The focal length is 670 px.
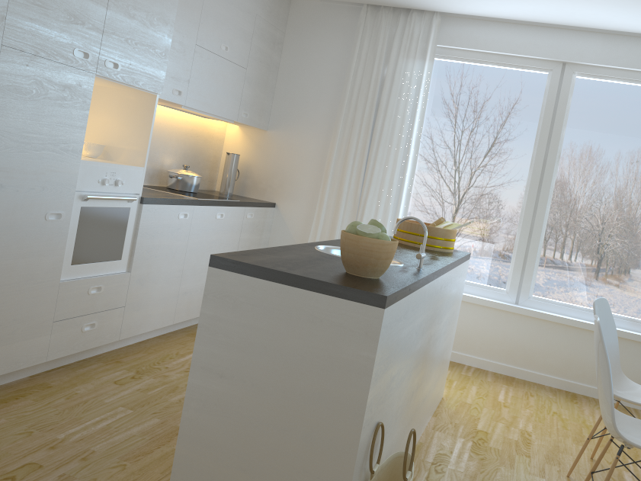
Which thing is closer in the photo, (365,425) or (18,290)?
(365,425)

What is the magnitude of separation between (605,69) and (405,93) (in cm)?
153

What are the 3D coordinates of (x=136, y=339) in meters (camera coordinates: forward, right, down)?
(4.36, -1.17, 0.63)

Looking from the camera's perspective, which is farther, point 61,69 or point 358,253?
point 61,69

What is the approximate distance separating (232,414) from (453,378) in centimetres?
298

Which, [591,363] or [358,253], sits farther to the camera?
[591,363]

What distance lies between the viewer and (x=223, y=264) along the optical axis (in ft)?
7.22

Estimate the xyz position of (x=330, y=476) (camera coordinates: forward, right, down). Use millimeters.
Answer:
(2110, 31, 720)

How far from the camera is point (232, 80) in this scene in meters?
5.05

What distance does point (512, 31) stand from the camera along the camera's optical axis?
203 inches

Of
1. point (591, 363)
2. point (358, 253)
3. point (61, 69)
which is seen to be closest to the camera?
point (358, 253)

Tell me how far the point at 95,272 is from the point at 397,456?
2.00 metres

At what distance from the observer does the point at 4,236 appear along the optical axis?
299 centimetres

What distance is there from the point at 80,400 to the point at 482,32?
3.92 metres

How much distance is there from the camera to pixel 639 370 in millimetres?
4960

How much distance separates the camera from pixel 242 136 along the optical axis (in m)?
5.90

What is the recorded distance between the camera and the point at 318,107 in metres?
5.67

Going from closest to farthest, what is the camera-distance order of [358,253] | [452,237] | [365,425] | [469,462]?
[365,425], [358,253], [469,462], [452,237]

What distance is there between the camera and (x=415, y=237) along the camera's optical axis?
13.1 ft

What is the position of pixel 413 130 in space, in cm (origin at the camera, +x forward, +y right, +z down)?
(535, 74, -88)

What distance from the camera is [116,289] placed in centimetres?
387

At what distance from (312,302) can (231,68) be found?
10.8 ft

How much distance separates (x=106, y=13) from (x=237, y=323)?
1.92 metres
